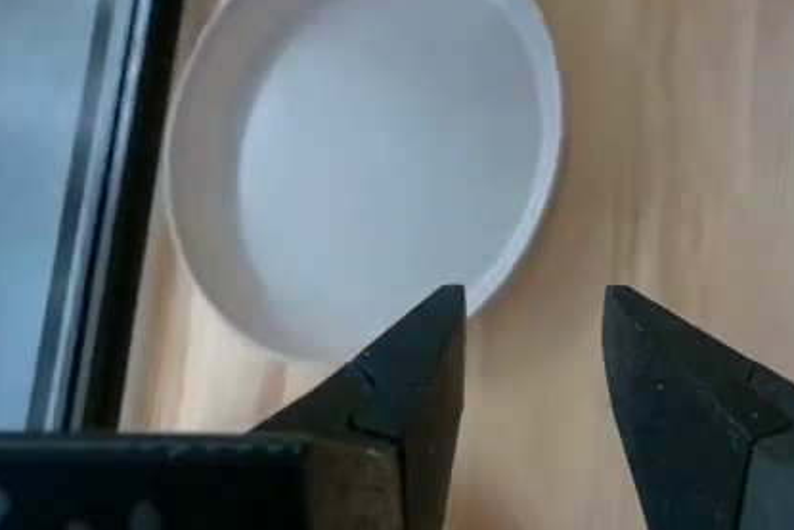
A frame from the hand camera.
the off-white plate at 366,154 less than 0.08 m from the end effector fingertips
(yes/no) no
